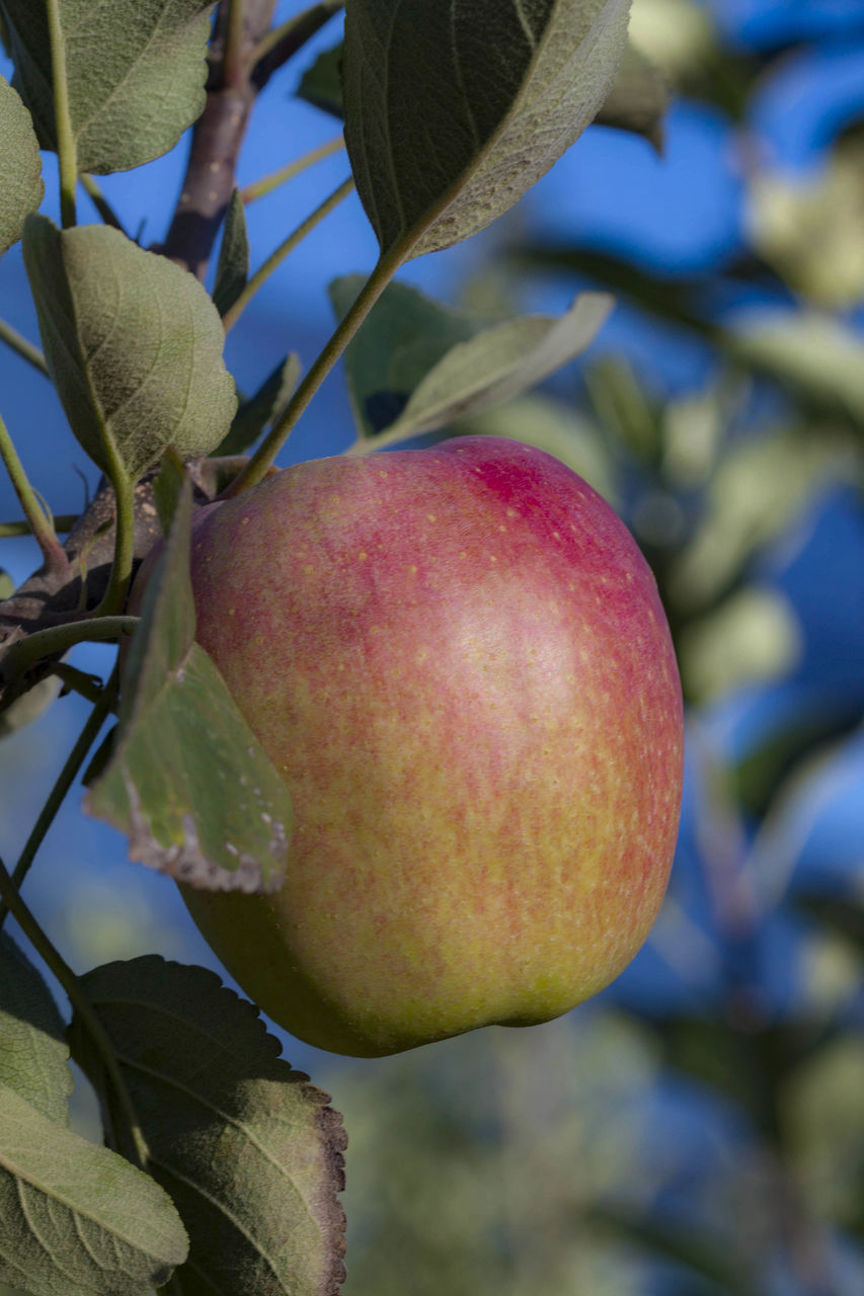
Prompt: What's the range from the camera to the point at (359, 707)? Reply in plain English.
Response: Along the camera's viewing axis, the point at (359, 707) is 24.9 cm out.

Prompt: Camera-to-apple at (443, 737) range? Reply in plain English.
Response: The apple at (443, 737) is at a depth of 25.1 cm.

Prompt: camera to the green leaf at (189, 750) distance pls
Reply in plain English.
Response: The distance between the lens and the green leaf at (189, 750) is 21.2 cm.

Prompt: Let me know the depth of the leaf petiole at (317, 374). Reply in plain English.
Response: The camera sees the leaf petiole at (317, 374) at a depth of 25.7 cm.

Prompt: How much distance separates the camera from the point at (216, 778)? Reply in plain English.
Response: In camera coordinates, the point at (216, 778) has a depth of 21.3 cm.

